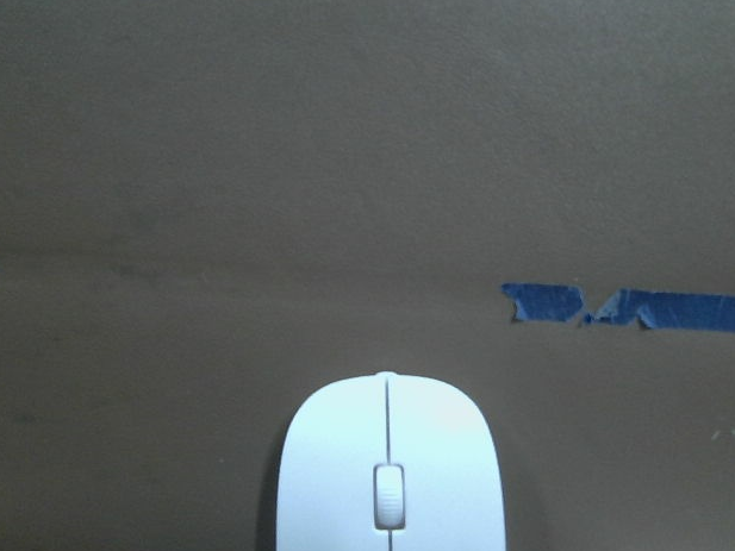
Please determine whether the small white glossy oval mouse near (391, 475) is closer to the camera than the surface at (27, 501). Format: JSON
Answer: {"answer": true}
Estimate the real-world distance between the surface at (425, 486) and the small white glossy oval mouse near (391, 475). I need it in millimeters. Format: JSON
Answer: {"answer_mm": 9}
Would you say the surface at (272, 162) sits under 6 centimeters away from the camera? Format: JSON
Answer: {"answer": false}
